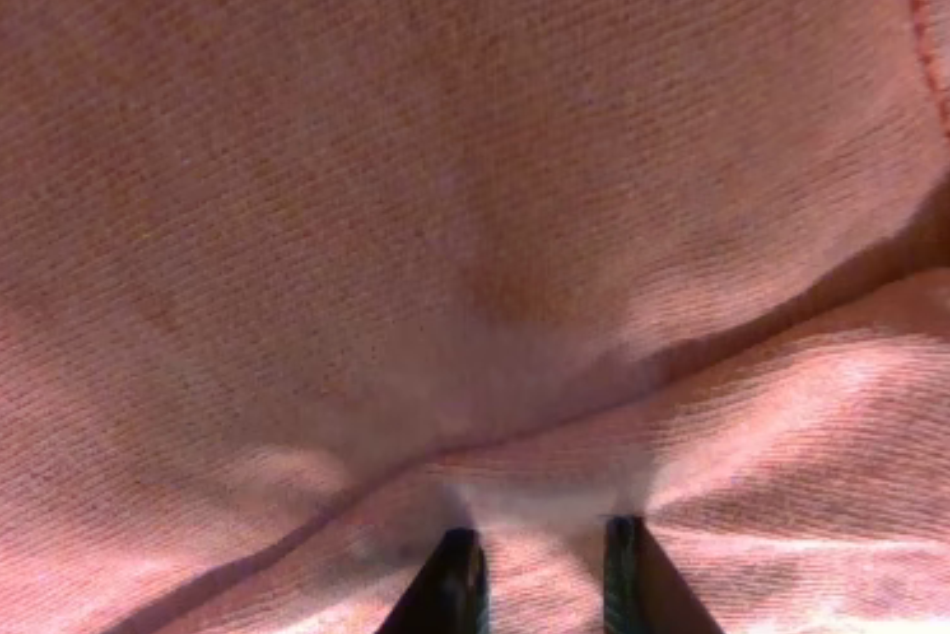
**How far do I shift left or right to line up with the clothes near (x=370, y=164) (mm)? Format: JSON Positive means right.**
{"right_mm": -14}

